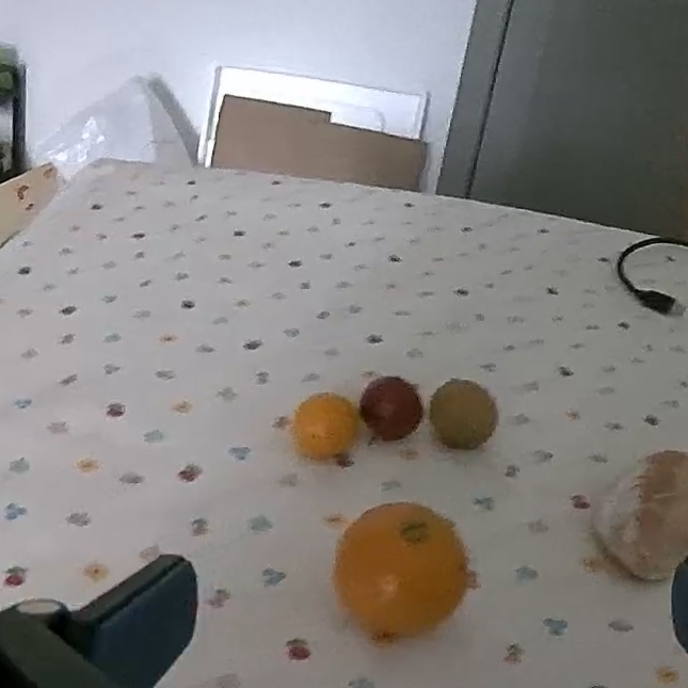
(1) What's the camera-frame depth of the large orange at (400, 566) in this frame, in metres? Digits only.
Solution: 0.219
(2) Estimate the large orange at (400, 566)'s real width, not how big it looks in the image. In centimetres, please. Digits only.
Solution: 4.0
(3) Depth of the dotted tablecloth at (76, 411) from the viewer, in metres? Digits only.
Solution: 0.285
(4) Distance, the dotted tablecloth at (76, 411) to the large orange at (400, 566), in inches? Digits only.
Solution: 6.0
